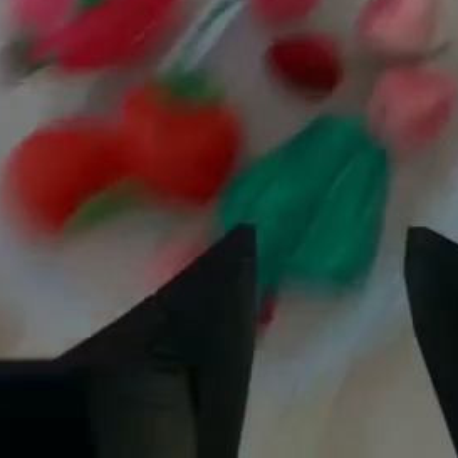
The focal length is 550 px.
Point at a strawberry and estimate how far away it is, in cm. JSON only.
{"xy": [302, 54], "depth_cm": 18.9}
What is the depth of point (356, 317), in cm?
18.6
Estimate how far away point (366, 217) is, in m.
0.159
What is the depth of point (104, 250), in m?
0.197
